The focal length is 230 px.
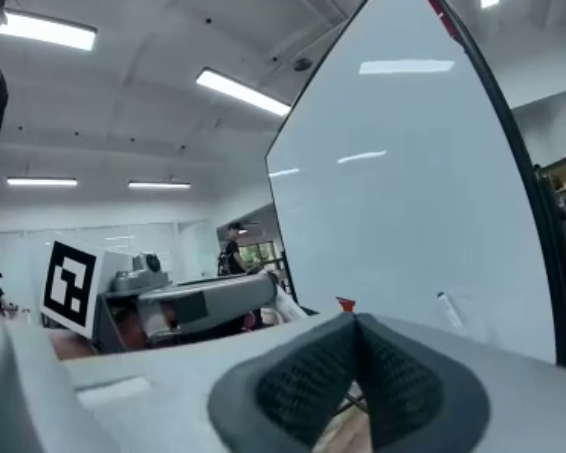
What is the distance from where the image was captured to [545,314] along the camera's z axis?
0.195 meters

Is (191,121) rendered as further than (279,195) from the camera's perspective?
Yes

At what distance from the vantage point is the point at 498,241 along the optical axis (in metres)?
0.263

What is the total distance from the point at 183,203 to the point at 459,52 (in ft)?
21.941

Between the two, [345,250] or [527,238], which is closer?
[527,238]

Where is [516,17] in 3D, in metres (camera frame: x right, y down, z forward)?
(2.950, -2.915, 1.268)

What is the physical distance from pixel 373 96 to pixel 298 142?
1.545 ft

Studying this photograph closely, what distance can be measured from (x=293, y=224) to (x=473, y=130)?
903 millimetres

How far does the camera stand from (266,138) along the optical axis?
4623mm

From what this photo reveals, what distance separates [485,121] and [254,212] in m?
5.308

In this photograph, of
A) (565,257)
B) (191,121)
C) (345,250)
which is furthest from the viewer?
(191,121)

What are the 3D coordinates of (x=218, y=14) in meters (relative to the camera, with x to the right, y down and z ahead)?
(-0.903, -2.305, 2.059)

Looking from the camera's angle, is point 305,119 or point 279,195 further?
point 279,195

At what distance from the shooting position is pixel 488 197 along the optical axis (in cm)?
26.5

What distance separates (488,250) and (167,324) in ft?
1.432

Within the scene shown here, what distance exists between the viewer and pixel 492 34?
5.599ft

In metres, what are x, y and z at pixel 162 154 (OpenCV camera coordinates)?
(-2.640, -1.444, 4.831)

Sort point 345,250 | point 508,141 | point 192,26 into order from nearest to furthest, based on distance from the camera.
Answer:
point 508,141
point 345,250
point 192,26

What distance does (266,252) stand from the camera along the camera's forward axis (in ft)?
17.891

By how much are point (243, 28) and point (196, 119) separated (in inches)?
79.74

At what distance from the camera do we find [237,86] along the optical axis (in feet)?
7.505

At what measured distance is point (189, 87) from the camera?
10.420 feet

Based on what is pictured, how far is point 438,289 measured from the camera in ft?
1.304
